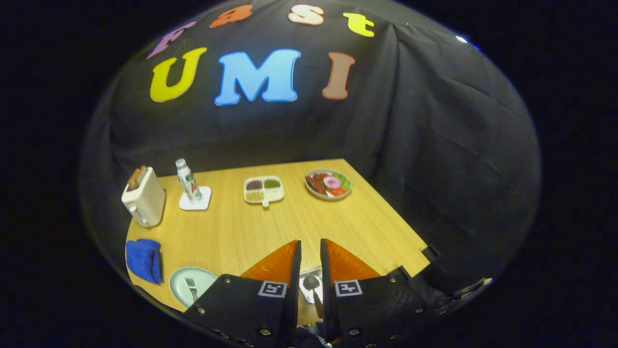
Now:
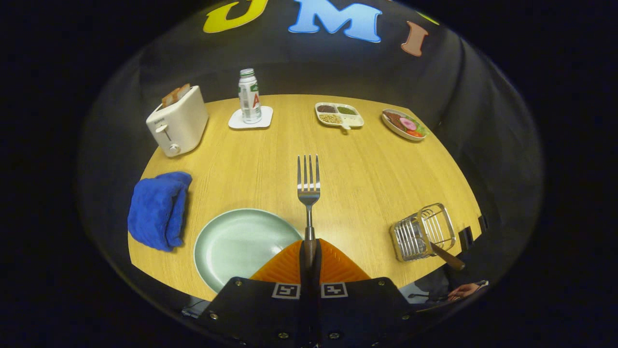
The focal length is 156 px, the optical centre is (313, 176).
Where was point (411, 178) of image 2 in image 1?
[323, 238]
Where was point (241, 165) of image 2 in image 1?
[192, 238]
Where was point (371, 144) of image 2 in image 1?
[287, 215]
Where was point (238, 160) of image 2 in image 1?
[189, 235]
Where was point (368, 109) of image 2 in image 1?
[293, 177]
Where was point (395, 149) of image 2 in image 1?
[311, 214]
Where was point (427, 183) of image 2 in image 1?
[341, 240]
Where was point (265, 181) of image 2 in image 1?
[207, 251]
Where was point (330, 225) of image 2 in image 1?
hidden
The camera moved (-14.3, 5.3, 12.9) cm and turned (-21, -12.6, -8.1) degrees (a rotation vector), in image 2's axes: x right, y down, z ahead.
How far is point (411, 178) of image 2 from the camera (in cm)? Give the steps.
In image 1: (323, 238)
Lens distortion: too large to triangulate
Depth by eye ≈ 34.8 cm
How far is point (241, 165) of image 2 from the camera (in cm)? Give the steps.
In image 1: (192, 238)
Lens distortion: too large to triangulate
Depth by eye ≈ 30.4 cm
